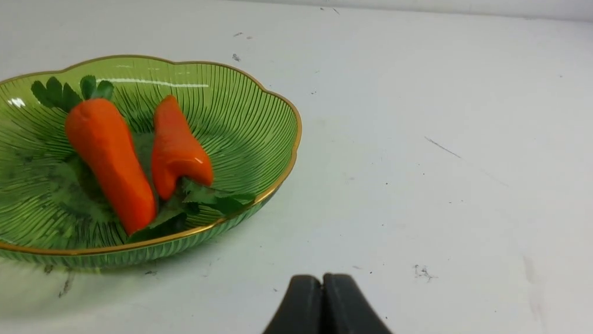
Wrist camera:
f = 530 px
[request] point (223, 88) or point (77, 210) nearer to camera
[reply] Point (77, 210)
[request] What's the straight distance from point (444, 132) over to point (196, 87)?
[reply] 21.9 cm
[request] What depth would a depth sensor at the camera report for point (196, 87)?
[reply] 44.4 cm
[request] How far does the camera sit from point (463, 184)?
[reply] 41.0 cm
